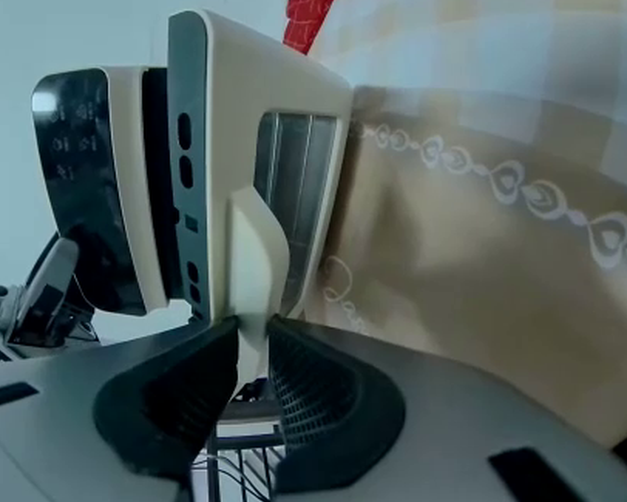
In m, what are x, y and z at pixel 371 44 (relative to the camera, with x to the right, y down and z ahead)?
(0.058, -0.167, 0.151)

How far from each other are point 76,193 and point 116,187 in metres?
0.041

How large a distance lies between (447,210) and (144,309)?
0.926ft

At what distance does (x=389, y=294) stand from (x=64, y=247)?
27.5cm

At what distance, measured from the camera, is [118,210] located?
5.68 inches

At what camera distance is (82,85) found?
8.3 cm

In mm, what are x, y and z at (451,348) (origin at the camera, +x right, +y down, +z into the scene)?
(81, 57, 131)

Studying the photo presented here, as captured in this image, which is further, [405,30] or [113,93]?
[405,30]

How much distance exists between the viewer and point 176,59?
2.26 inches

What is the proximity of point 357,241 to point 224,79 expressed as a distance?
17.4 centimetres

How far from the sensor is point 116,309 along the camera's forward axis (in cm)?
20.3

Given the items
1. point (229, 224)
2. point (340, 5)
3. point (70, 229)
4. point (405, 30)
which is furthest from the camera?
point (340, 5)

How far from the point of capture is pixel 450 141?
4.60 inches

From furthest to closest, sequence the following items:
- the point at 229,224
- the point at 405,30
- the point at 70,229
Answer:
the point at 70,229, the point at 405,30, the point at 229,224

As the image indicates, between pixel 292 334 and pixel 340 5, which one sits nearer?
pixel 292 334

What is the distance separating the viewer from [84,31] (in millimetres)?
194

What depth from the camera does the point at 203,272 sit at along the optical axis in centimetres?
9.7

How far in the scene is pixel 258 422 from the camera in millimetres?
1708

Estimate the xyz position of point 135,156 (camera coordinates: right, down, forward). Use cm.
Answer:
(-13.1, -6.7, 13.0)

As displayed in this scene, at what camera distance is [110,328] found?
2.251ft

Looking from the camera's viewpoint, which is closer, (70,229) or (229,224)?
(229,224)

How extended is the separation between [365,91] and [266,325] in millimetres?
194

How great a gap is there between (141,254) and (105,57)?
18.93 inches
